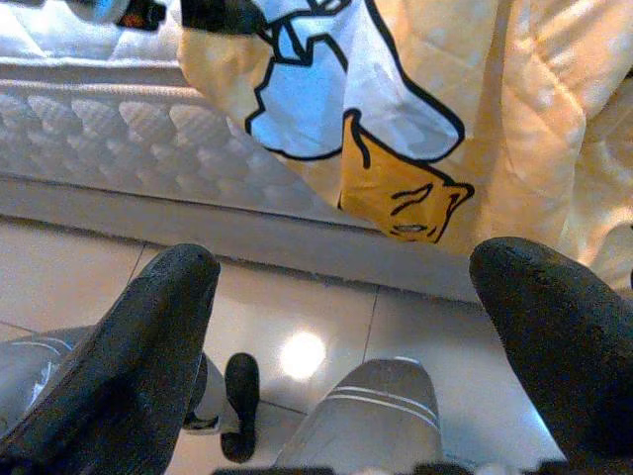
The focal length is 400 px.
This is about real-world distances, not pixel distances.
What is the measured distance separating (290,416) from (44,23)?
0.637 meters

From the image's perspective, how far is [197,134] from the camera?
1.430 feet

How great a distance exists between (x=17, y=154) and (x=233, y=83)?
1.569ft

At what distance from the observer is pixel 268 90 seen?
33.1 cm

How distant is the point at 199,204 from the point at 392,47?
414mm

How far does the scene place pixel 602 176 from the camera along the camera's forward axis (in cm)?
29.4

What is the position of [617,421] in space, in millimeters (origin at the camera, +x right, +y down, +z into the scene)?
(46, 28, 62)

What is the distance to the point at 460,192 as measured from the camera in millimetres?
329

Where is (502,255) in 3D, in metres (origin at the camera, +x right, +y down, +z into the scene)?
(0.042, 0.005, 0.091)

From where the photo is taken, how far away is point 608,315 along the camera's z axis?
0.216 ft

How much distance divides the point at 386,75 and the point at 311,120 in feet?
0.289

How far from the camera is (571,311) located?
7.0cm

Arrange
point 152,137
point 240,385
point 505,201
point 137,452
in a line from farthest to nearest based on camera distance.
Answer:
point 240,385, point 152,137, point 505,201, point 137,452

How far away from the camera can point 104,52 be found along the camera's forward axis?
389mm

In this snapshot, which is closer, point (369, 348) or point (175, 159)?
point (175, 159)

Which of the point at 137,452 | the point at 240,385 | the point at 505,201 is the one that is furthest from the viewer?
the point at 240,385

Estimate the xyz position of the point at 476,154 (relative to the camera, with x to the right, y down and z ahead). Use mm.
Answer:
(117, -58, 294)

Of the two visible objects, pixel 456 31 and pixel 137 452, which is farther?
pixel 456 31

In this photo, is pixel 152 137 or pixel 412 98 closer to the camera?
pixel 412 98

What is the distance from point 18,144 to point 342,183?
509mm

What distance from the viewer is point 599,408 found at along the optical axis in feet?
0.213

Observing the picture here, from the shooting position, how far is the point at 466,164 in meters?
0.301
